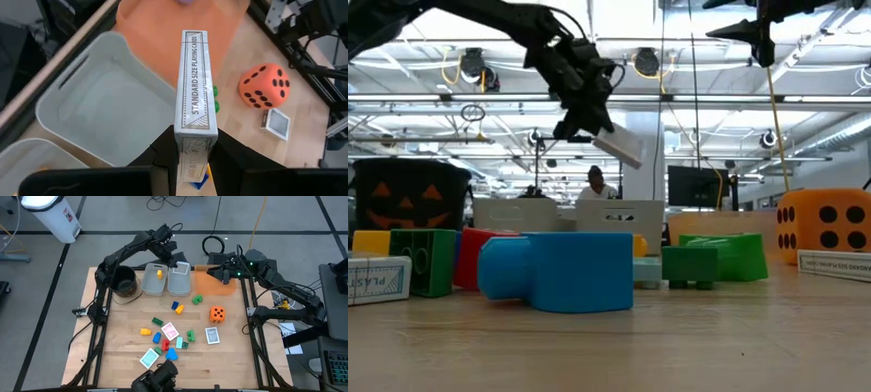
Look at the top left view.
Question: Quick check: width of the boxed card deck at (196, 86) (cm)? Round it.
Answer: It measures about 2 centimetres.

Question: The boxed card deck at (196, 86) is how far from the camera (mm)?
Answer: About 90 millimetres.

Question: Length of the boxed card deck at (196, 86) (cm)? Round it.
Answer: About 10 centimetres.

